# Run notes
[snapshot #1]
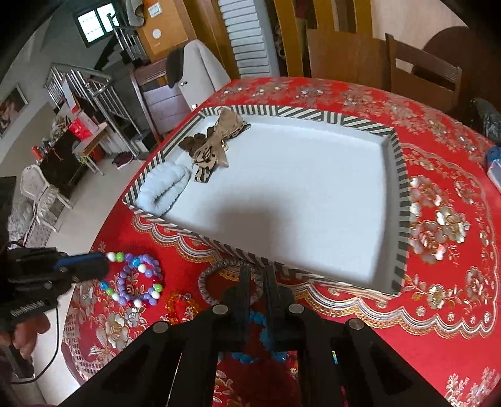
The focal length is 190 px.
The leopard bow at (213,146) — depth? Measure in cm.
About 23.9 cm

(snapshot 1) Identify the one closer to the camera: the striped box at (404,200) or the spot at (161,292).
The striped box at (404,200)

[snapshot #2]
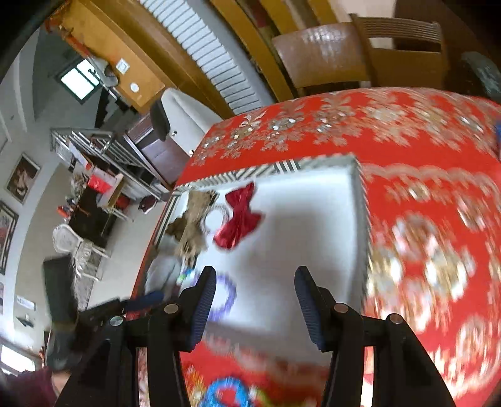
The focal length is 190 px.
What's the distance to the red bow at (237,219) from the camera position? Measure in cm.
About 27.8 cm

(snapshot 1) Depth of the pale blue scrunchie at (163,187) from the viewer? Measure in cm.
About 21.9 cm

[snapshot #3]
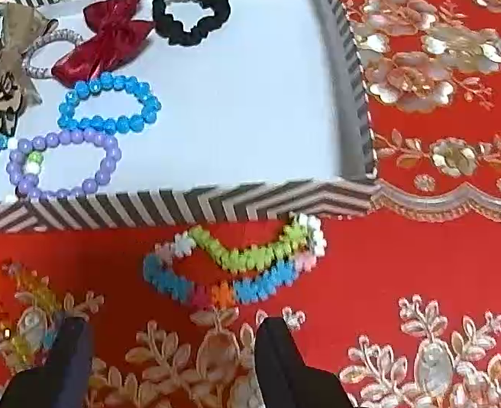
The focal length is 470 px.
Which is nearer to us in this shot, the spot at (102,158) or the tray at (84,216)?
The tray at (84,216)

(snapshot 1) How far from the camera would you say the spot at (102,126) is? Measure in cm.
About 158.8 cm

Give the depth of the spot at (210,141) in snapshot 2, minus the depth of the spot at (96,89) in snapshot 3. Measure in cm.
17.4 cm

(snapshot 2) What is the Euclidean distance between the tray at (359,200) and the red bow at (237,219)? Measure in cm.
About 16.7 cm

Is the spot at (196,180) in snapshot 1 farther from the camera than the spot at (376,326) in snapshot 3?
Yes

